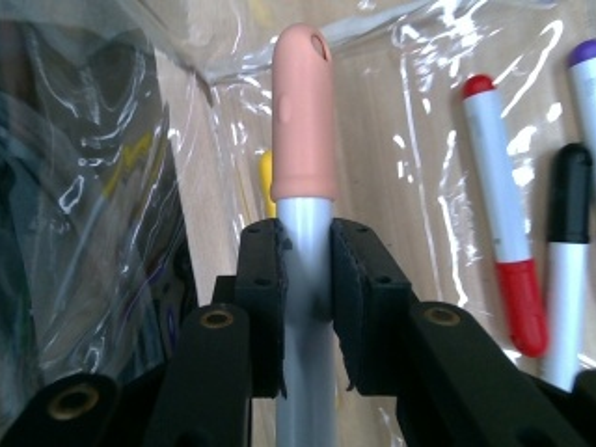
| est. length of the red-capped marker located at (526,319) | 13.7 cm |
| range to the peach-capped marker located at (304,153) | 10.9 cm |
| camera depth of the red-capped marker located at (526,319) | 19.0 cm |
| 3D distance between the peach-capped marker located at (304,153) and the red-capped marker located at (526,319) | 15.3 cm |
